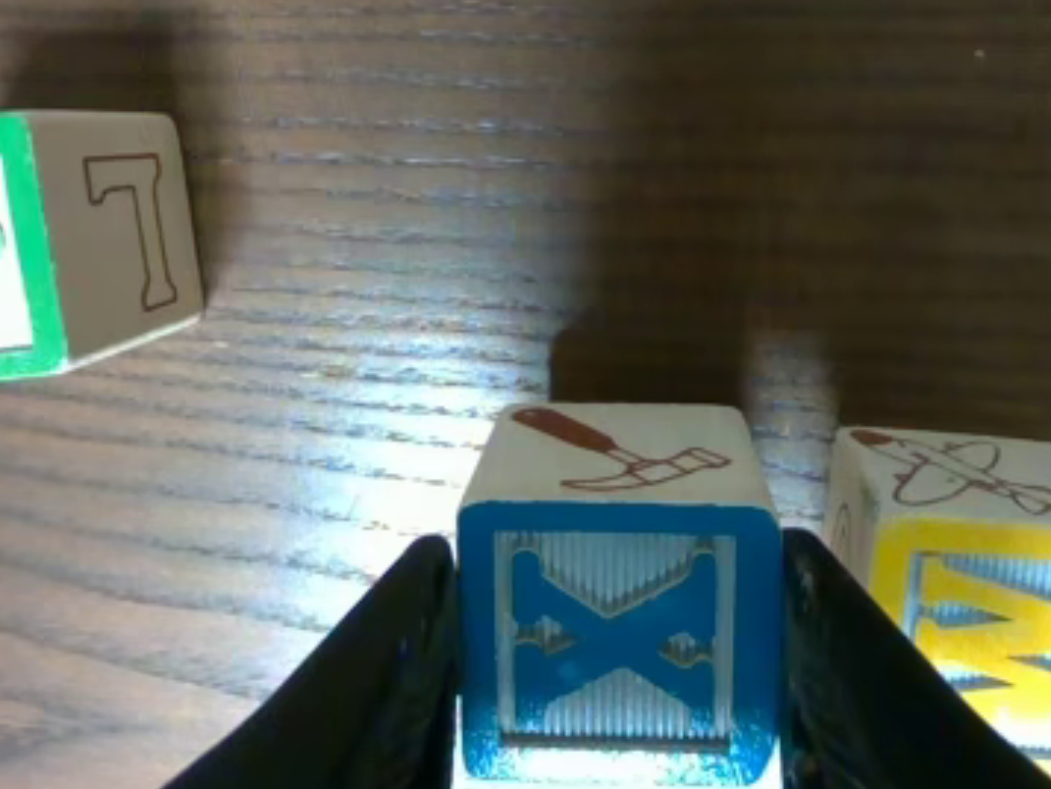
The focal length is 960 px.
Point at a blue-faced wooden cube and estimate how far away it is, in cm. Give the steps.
Position in the image: (619, 525)
Edge pixels: (463, 594), (778, 594)
Apparent size = 778 - 463 = 315 px
Physical size ~ 2.9 cm
Distance = focal length * physical size / apparent size = 960 * 2.9 / 315 = 8.8 cm
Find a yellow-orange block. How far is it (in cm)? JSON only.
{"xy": [1005, 560], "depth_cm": 9.8}
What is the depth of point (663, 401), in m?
0.130
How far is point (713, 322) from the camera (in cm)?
12.8
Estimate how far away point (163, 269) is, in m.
0.125
